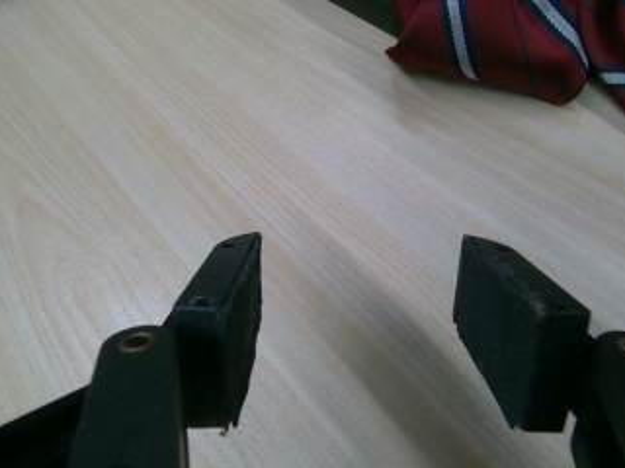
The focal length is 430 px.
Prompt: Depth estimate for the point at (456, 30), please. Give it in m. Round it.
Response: 0.14

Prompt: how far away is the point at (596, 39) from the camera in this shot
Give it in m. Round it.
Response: 0.14

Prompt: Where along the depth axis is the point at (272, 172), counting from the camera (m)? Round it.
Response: 0.16

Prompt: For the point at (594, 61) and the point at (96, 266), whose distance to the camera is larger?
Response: point at (96, 266)

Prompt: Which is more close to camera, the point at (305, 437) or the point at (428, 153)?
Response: point at (305, 437)

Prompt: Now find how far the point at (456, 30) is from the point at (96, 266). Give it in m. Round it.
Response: 0.15

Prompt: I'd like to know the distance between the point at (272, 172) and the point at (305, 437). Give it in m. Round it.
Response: 0.09

